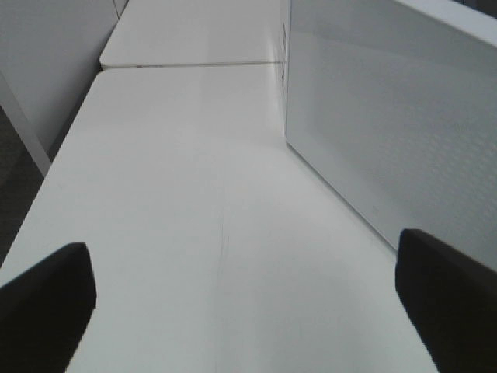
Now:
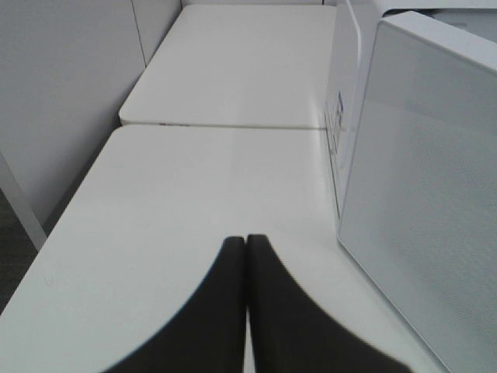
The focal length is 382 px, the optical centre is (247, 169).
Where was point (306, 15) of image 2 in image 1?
out of view
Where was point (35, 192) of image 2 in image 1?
[38, 124]
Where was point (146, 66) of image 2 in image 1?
[119, 18]
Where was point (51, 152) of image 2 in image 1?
[47, 92]
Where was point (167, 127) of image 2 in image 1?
[143, 68]
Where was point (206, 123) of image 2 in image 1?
[178, 63]
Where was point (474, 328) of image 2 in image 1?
[369, 176]
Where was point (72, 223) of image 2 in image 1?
[74, 146]
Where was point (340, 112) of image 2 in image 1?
[284, 41]
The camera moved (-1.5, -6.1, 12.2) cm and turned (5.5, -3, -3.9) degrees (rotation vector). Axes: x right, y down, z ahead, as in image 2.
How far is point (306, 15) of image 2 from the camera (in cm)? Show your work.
In image 1: out of view, so can't triangulate
Depth: about 100.4 cm
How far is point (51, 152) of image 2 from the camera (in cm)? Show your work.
In image 1: (47, 92)
Lens distortion: small
Corrected for the turn = (47, 92) rotated by (-5.5, 3, 3.9) degrees = (79, 119)
Disparity in y = 119 - 152 = -33 px
Pixels from centre = 119 - 169 = -50 px
Depth = (focal length * move down - pixels from centre * move ahead) / disparity = (382 * (-6.1) - (-50) * 12.2) / (-33) = (-2330.2 - (-610)) / (-33) = -1720.2 / (-33) = 52.1 cm
